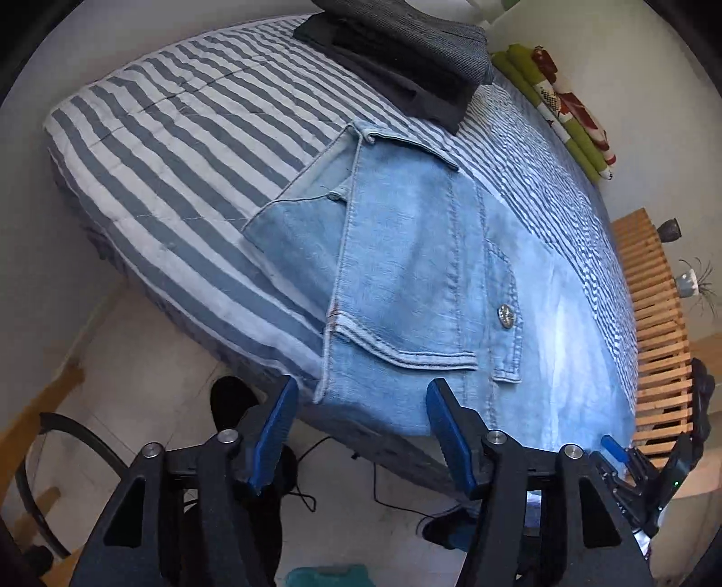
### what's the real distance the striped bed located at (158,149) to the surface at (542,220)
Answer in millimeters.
roughly 483 mm

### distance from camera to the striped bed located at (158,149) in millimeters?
roughly 122 mm

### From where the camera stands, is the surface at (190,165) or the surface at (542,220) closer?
the surface at (190,165)

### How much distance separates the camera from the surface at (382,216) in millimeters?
roughly 148 mm

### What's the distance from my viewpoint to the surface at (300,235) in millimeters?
roughly 126 mm

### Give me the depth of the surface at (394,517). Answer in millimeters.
roughly 593 mm

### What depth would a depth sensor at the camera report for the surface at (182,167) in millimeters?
roughly 129 mm

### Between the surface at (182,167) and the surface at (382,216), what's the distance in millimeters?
roughly 127 mm

